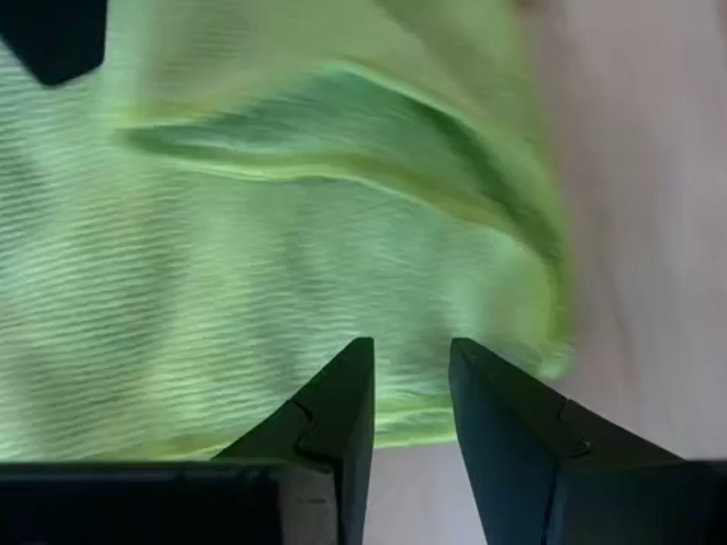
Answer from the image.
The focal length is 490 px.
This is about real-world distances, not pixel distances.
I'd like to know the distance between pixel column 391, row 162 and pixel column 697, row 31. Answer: 0.088 m
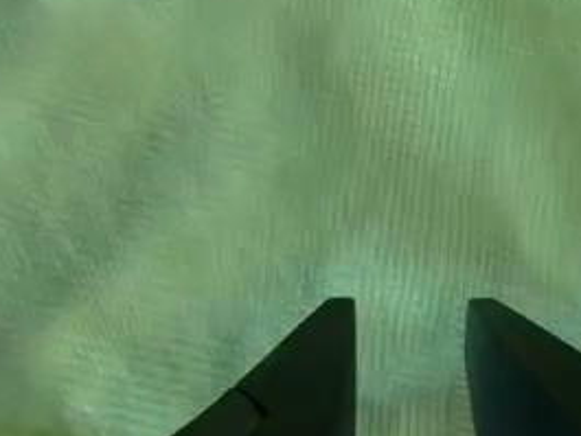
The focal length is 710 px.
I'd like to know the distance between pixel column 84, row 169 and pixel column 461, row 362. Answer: 0.075 m
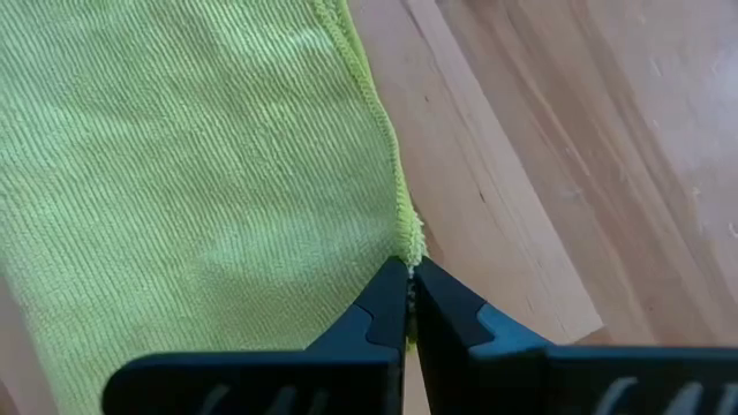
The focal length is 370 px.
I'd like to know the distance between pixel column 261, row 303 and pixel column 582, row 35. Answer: 0.163 m
